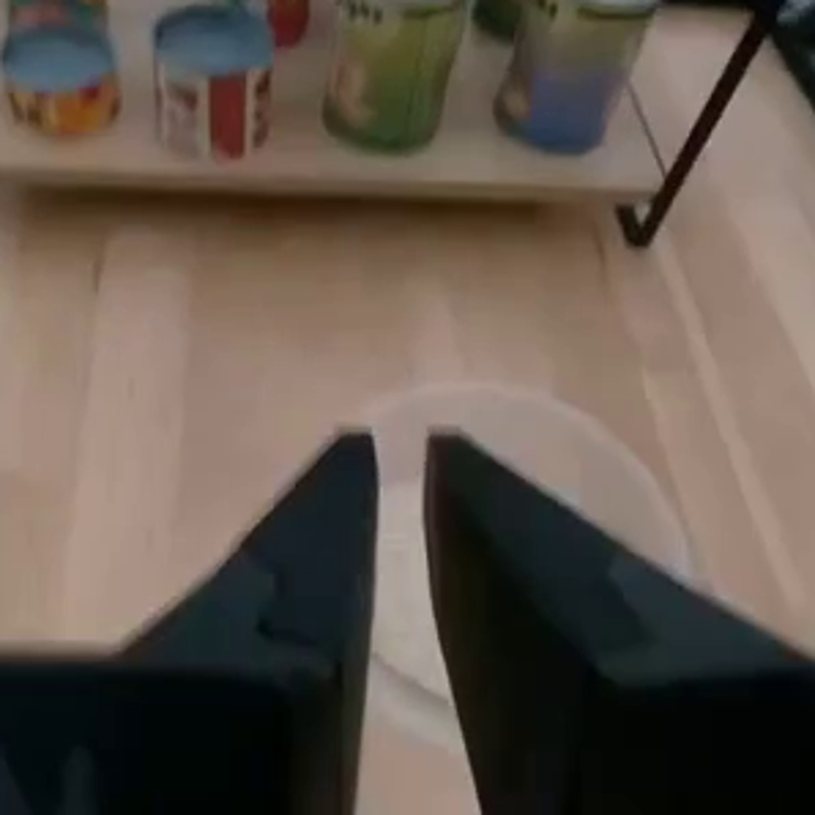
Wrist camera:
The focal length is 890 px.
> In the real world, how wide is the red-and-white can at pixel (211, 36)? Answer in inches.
2.2 in
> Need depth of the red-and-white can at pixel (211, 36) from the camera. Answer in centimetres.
45.8 cm
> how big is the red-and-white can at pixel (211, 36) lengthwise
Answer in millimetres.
81 mm
